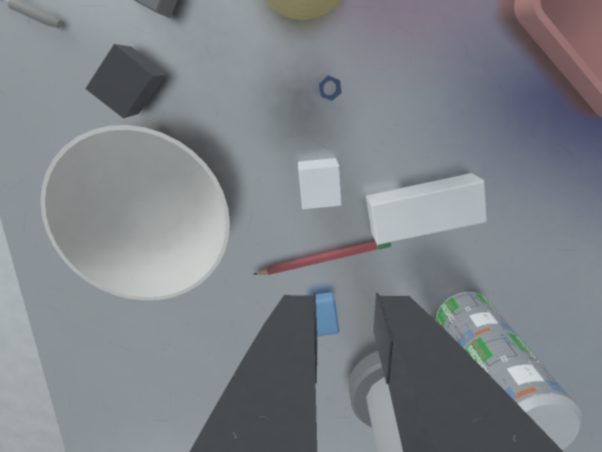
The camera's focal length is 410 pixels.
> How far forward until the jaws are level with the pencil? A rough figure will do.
Approx. 9 in.
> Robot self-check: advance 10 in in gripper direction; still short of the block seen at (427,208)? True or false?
False.
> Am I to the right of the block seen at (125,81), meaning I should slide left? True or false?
True.
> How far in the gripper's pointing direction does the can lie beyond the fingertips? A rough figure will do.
Approx. 5 in.
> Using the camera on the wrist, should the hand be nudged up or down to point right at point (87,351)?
Down.
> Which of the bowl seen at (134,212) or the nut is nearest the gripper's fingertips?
The nut.
